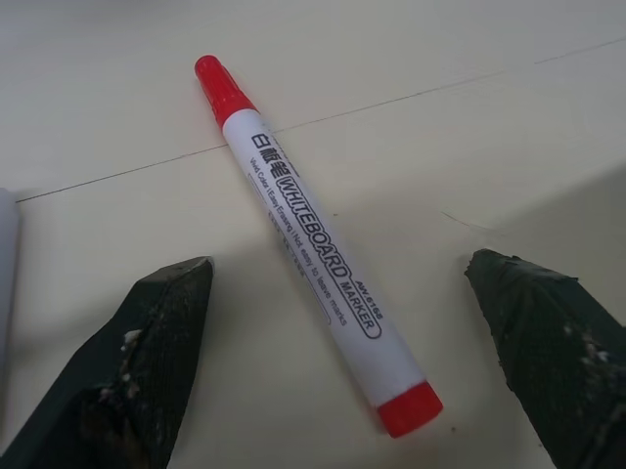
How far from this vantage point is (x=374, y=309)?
9.3 centimetres

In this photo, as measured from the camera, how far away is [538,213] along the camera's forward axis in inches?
4.88

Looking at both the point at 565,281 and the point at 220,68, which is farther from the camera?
the point at 220,68

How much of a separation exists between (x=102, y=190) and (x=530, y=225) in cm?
13.9

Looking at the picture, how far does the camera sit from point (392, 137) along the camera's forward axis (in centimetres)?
13.9

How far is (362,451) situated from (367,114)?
4.38 inches

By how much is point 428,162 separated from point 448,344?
0.207ft

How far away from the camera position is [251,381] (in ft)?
0.315

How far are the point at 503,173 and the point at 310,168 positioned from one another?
66 mm

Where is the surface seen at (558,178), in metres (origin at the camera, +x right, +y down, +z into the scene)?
(0.085, -0.021, 0.132)

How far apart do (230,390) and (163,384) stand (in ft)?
0.093

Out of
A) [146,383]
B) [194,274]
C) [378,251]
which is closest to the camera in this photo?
[146,383]

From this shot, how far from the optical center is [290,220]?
105 mm

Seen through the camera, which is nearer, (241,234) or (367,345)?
(367,345)

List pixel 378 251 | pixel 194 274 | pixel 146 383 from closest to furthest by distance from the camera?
pixel 146 383
pixel 194 274
pixel 378 251

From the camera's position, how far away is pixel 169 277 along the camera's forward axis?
0.079 meters

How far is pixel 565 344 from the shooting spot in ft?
0.212

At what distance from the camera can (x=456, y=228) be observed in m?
0.120

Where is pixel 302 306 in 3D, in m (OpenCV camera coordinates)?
(-0.003, 0.019, 0.107)

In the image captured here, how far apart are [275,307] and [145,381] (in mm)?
47

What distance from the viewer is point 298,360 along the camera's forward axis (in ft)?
0.327

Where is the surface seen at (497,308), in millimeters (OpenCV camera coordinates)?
(41, 16, 86)
